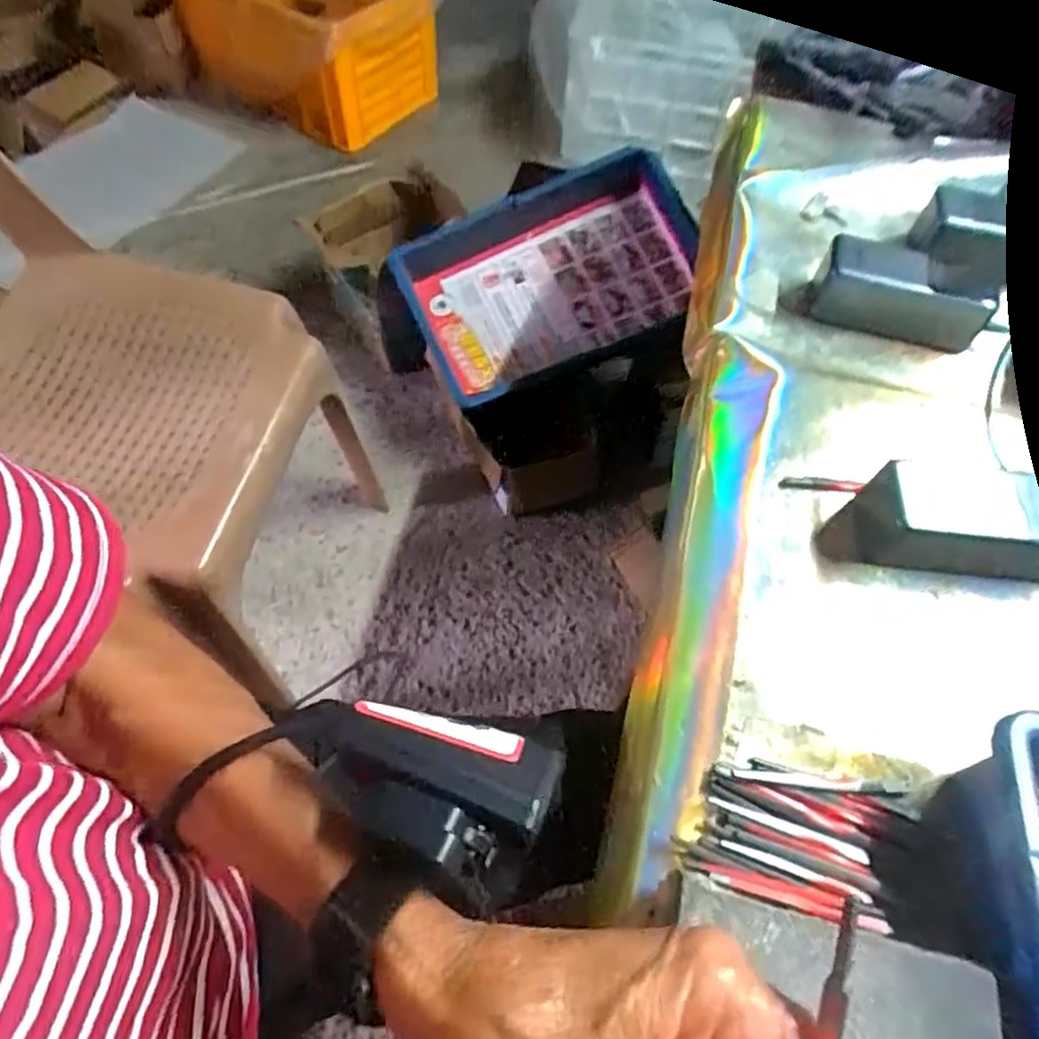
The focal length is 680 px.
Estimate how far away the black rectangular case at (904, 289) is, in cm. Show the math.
Endpoints: (816, 272), (993, 314)
Physical size ≈ 14.7 cm
Size in the image = √((993 - 816)² + (314 - 272)²) = 182 px
Distance from the camera = focal length × physical size / size in the image = 680 × 14.7 / 182 = 54.9 cm
